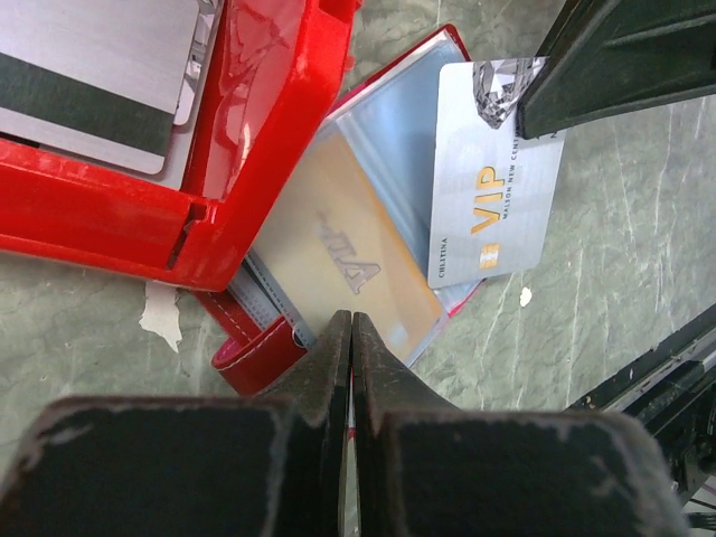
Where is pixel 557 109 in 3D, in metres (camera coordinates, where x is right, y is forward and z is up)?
(0.069, 0.148, 0.055)

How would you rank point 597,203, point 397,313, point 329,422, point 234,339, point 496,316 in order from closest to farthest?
1. point 329,422
2. point 234,339
3. point 397,313
4. point 496,316
5. point 597,203

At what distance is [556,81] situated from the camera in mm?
143

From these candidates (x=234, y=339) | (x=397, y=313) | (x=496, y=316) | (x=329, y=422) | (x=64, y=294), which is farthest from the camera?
(x=496, y=316)

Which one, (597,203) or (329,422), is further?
(597,203)

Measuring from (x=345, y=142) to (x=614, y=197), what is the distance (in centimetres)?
20.8

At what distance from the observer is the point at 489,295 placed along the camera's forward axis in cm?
21.6

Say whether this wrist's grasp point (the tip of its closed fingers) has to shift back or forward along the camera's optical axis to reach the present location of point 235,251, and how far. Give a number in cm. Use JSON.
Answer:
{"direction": "back", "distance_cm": 4.4}

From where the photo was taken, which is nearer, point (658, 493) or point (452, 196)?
point (658, 493)

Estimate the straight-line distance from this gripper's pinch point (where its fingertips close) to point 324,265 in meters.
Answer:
0.024

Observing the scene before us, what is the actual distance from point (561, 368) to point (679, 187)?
0.193 meters

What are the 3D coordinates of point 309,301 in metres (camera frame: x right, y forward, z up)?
(-0.016, 0.147, -0.010)

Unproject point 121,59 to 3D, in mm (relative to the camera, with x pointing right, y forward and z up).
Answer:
(-64, 118, 57)

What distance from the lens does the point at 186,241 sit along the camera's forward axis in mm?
100

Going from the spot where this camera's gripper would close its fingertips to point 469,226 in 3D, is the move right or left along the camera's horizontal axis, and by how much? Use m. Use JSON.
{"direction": "right", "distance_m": 0.043}

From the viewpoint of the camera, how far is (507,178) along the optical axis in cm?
16.5

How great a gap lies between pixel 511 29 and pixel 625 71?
98 mm

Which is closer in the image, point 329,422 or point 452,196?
point 329,422

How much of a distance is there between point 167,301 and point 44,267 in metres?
0.034

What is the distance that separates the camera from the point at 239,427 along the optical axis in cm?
3.3

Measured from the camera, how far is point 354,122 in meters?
0.164

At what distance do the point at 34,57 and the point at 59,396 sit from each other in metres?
0.090

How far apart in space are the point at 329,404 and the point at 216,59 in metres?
0.114

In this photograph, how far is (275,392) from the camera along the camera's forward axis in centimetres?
8.3

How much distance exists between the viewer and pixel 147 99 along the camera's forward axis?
0.397 ft

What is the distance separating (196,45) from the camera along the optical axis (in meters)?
0.128

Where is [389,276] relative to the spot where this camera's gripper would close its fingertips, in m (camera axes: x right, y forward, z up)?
(0.011, 0.018, 0.017)
